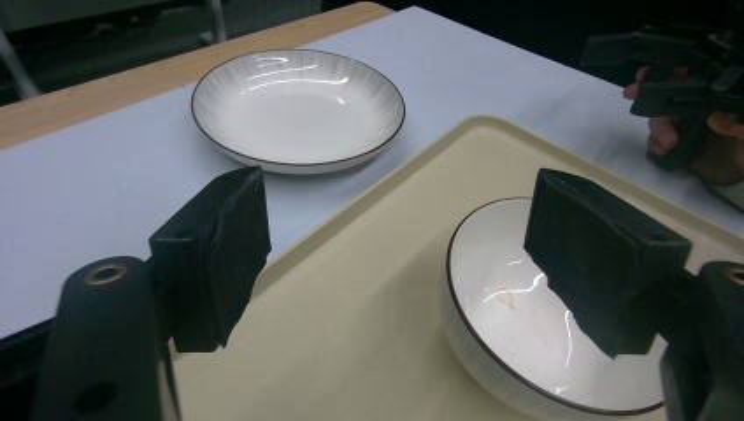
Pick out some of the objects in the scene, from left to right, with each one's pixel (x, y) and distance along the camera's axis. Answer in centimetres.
- white bowl: [290, 111]; 36.2 cm
- beige tray: [344, 323]; 22.4 cm

